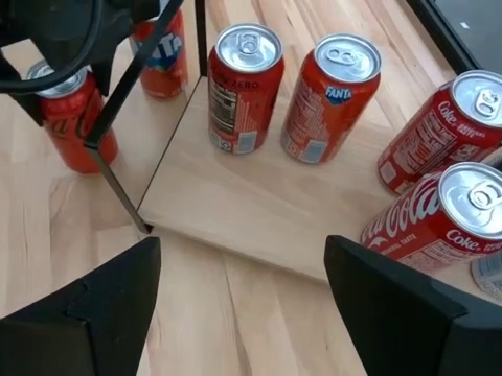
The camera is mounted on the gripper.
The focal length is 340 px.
From the red canned beverage located at (246, 63) to the red can located at (72, 102) it is sixteen centimetres.
The red canned beverage located at (246, 63) is roughly six centimetres across.
At full length, the red canned beverage located at (246, 63) measures close to thirteen centimetres.
